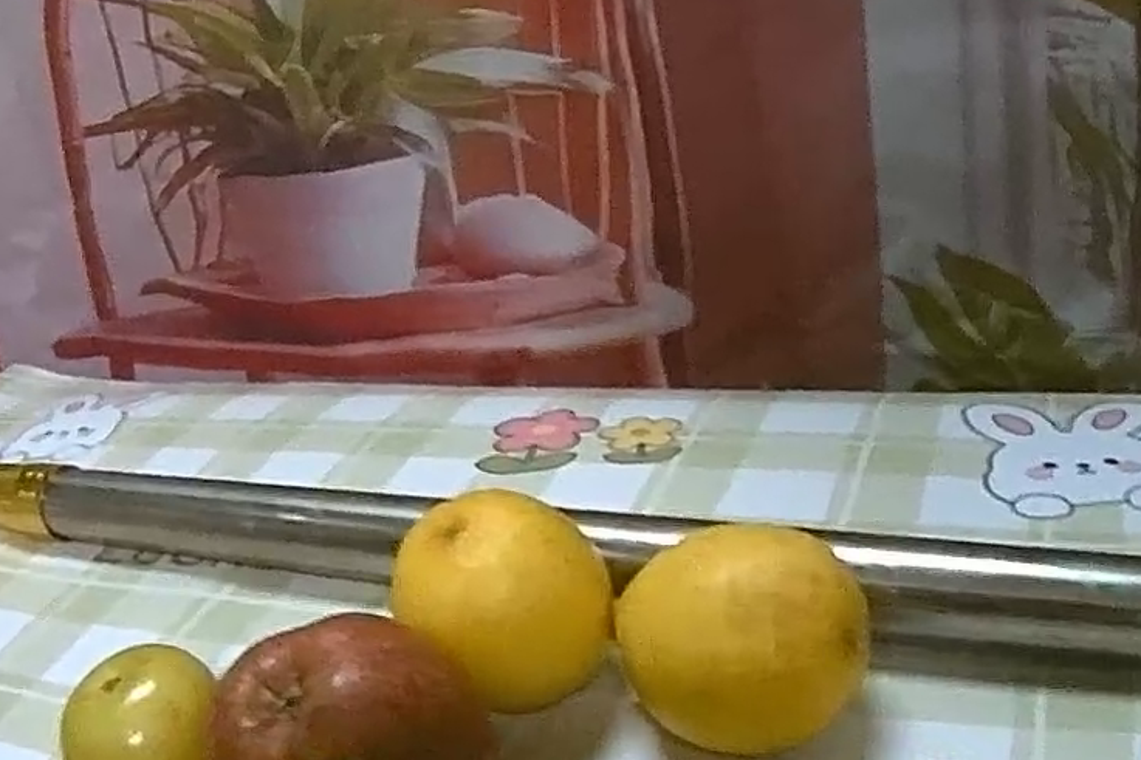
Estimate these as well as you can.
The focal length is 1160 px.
<question>If x-coordinates increased from the right edge toward the left edge, would the red apple have a higher x-coordinate than the yellow-green fruit located at (740, 633)?</question>
<answer>yes</answer>
<question>Leave the leftmost of the two items and take the other. Which one gets taken, the yellow-green fruit located at (740, 633) or the red apple?</question>
<answer>the yellow-green fruit</answer>
